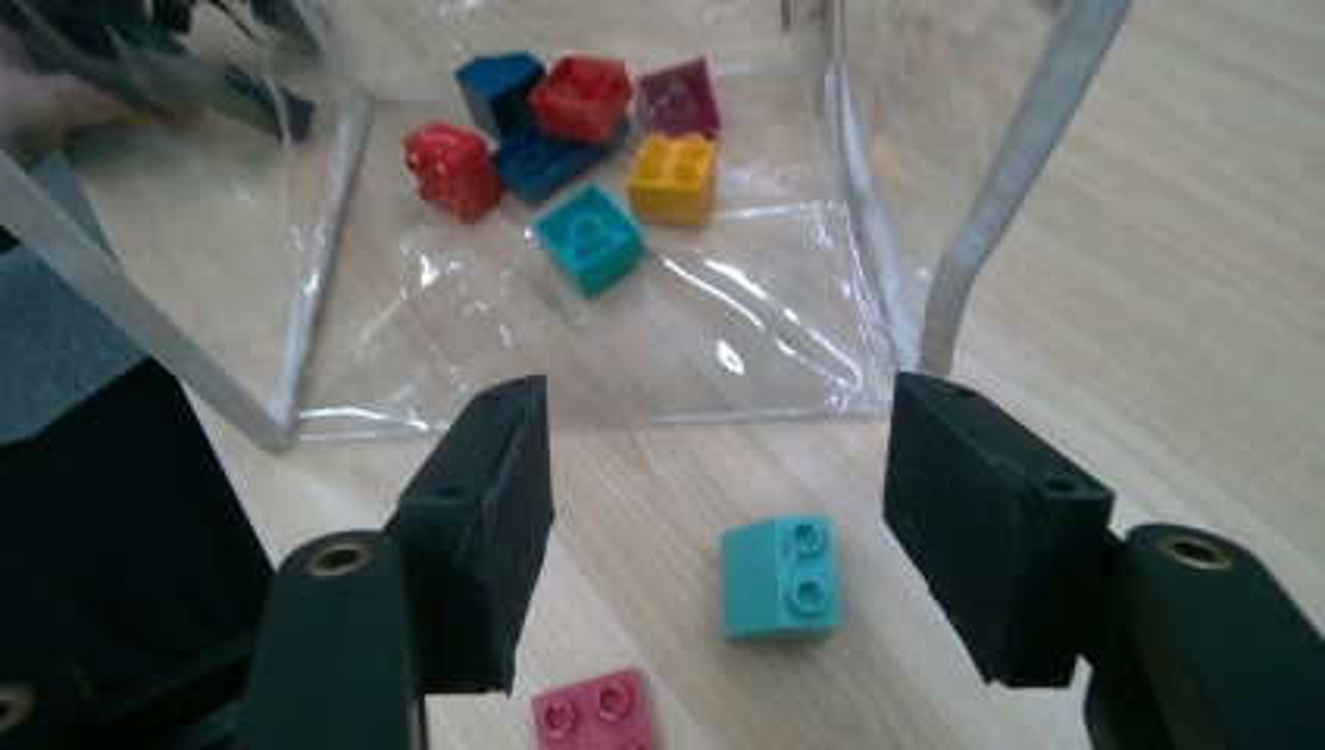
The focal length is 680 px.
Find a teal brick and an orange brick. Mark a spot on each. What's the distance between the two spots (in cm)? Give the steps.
Teal brick: at (779, 576), depth ~ 18.9 cm
Orange brick: at (673, 176), depth ~ 27.5 cm
Offset across the image ~ 13.9 cm
Depth offset = 27.5 - 18.9 = 8.6 cm
Total distance = sqrt(offset across the image**2 + depth offset**2) = sqrt(13.9**2 + 8.6**2) = 16.3 cm
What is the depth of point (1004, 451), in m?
0.08
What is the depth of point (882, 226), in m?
0.28
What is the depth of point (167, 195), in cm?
33.4
